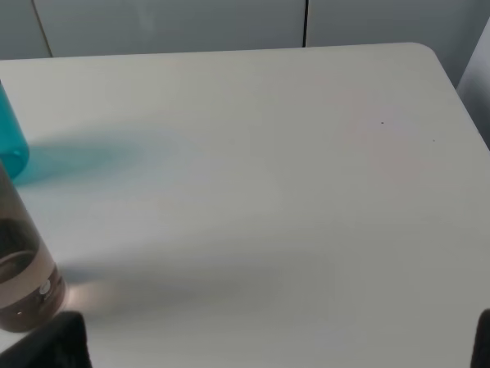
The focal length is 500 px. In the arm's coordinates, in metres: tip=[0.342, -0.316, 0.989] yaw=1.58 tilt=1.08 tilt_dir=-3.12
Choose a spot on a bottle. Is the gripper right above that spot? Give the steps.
Bottle: pixel (20, 271)
Going straight down, the gripper lands: below the picture
Error right in the picture ~ -0.164 m
Error up in the picture ~ 0.130 m
Picture right, in the arm's axes = (cos(yaw), sin(yaw)) = (cos(1.58), sin(1.58)) = (-0.009, 1.000)
Picture up, in the arm's axes = (-sin(yaw), cos(yaw)) = (-1.000, -0.009)
Move = error right * picture right + error up * picture up = -0.164 * (-0.009, 1.000) + 0.130 * (-1.000, -0.009) = (-0.129, -0.165) m
New position = tip + move = (0.342, -0.316) + (-0.129, -0.165) = (0.213, -0.481) m
Length of the move = sqrt((-0.129)**2 + (-0.165)**2) = 0.209 m
Lined up (within 0.02 m)? 0.209 >= 0.02, so no
